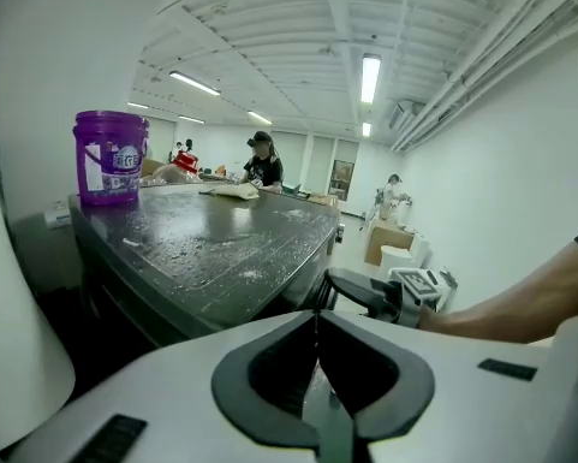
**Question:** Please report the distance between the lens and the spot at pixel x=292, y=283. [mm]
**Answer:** Approx. 188mm

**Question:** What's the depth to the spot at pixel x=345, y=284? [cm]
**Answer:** Approx. 23.4cm

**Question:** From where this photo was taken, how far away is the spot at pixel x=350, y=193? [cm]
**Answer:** Approx. 441.1cm

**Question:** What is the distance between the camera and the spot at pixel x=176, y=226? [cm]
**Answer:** Approx. 25.8cm

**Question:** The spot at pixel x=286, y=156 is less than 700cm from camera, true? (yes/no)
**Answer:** Yes

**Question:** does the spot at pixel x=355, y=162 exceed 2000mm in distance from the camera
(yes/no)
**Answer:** Yes

